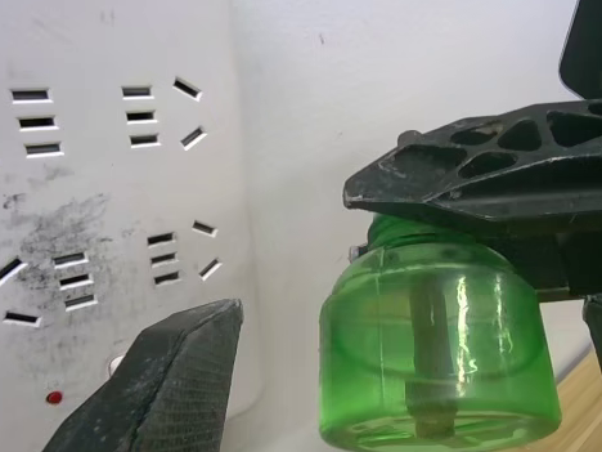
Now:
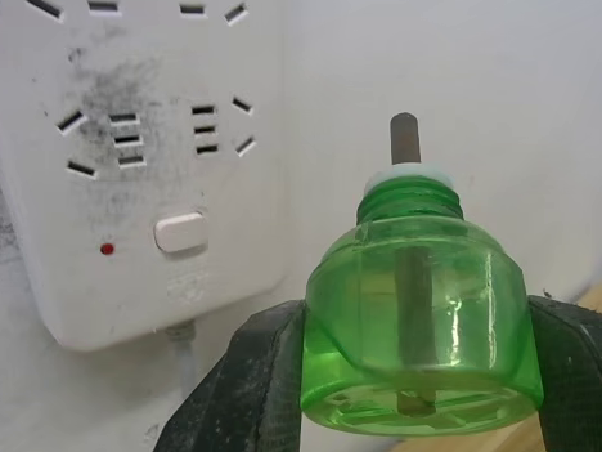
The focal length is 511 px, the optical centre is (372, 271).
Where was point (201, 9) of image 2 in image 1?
[154, 138]
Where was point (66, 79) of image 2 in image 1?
[1, 227]
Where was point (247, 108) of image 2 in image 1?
[210, 230]
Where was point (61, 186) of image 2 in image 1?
out of view
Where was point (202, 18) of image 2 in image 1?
[155, 146]
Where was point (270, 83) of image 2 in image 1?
[234, 201]
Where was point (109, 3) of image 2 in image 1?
[50, 144]
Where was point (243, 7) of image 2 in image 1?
[201, 129]
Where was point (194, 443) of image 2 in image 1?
on the gripper
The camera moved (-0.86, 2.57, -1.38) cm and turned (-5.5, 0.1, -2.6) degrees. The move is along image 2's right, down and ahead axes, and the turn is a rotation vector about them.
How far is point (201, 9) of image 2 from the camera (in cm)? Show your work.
In image 1: (154, 138)
Lens distortion: small
Without the rotation = (154, 138) rotated by (5.5, -0.1, 2.6) degrees = (154, 74)
Parallax in y = 74 - 9 = 65 px
Pixels from centre = 74 - 271 = -197 px
Depth = (focal length * move down - pixels from centre * move ahead) / parallax = (511 * 2.57 - (-197) * (-1.38)) / 65 = (1313.27 - 271.86) / 65 = 1041.41 / 65 = 16.0 cm
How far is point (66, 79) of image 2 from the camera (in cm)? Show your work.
In image 1: (1, 227)
Lens distortion: too large to triangulate
Depth ~ 13.9 cm
